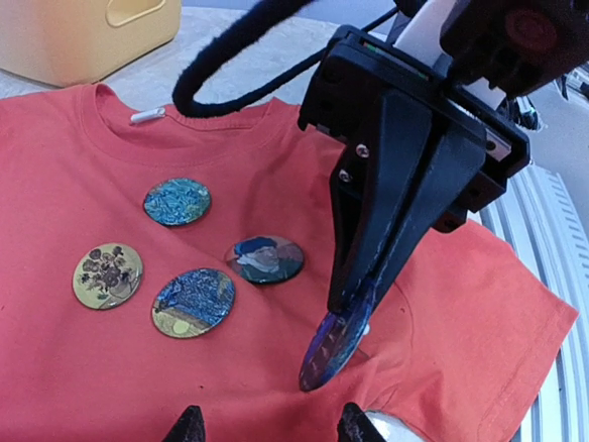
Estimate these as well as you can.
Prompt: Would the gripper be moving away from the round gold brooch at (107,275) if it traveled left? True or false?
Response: False.

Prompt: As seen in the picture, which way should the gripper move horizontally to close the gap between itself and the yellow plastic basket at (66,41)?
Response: Left.

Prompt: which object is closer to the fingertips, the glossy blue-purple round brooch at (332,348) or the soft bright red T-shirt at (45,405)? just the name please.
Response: The glossy blue-purple round brooch.

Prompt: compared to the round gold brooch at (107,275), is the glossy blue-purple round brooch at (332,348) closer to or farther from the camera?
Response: Closer.

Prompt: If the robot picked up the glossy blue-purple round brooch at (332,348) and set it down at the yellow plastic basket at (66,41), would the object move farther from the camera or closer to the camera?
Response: Farther.

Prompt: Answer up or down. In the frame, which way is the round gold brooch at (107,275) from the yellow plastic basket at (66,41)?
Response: Down.

